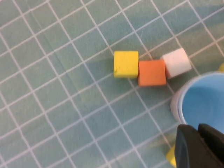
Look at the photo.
Q1. What would you say the width of the white cube at (x=176, y=63) is? Answer in a sentence.
A1. My estimate is 3.5 centimeters.

Q2. For this image, determine the depth of the white cube at (x=176, y=63). Answer in a sentence.
A2. The depth is 30.9 centimeters.

Q3. What's the camera's distance to the blue cup at (x=203, y=101)? Tell me briefly.
A3. Around 31.3 centimeters.

